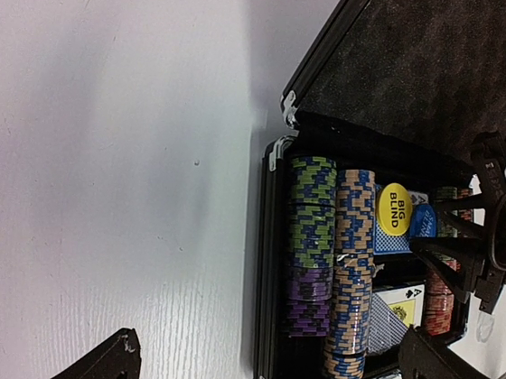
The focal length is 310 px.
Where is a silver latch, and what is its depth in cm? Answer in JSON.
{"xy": [289, 109], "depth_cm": 20.9}
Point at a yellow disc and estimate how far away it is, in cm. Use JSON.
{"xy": [395, 206], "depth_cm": 27.3}
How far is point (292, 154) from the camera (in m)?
0.224
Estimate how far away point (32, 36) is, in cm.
17.0
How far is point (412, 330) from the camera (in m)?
0.088
